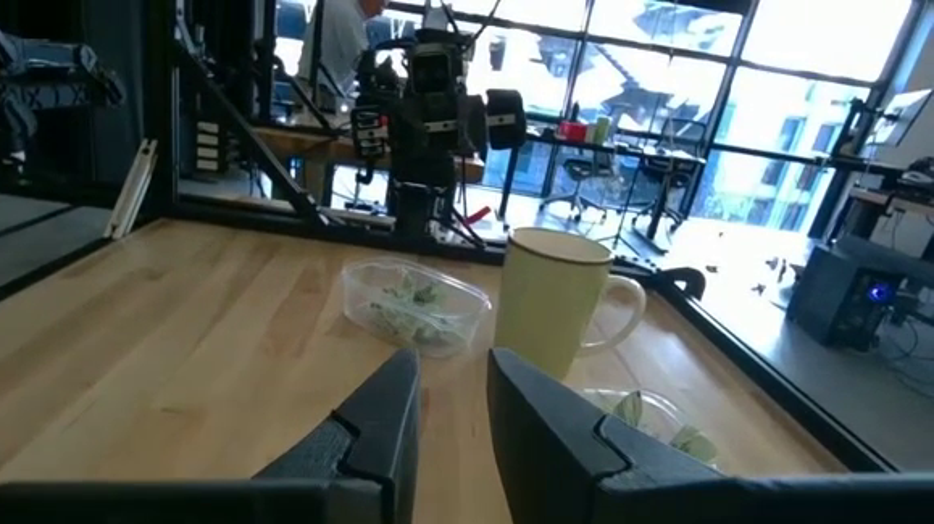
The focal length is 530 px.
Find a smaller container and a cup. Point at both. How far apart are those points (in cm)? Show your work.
Smaller container: pixel (420, 308), depth ≈ 49.7 cm
Cup: pixel (558, 279), depth ≈ 44.1 cm
Difference in the image plane ≈ 11.8 cm
Depth difference = 49.7 - 44.1 = 5.6 cm
Straight-line distance = √(difference in the image plane² + depth difference²) = √(11.8² + 5.6²) = 13.1 cm
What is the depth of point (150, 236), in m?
0.674
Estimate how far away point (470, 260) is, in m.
0.763
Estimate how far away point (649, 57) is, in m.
4.016
